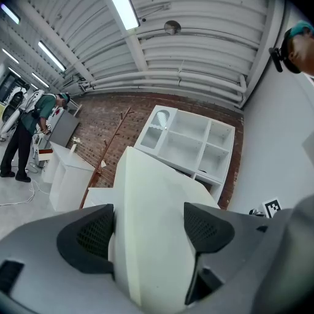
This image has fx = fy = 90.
Along the viewing direction, how far away is the board at x=157, y=233, in m? Number only. 0.07
which of the spot at pixel x=71, y=100 and the spot at pixel x=100, y=141 does the camera see from farther away spot at pixel x=71, y=100
Estimate how far the spot at pixel x=70, y=114 lies from the board at x=157, y=233 in the physical scene. Give it in m. Number only. 2.86
Which is nearer to the camera, would you say: the spot at pixel x=108, y=99 or the spot at pixel x=151, y=91? spot at pixel x=151, y=91
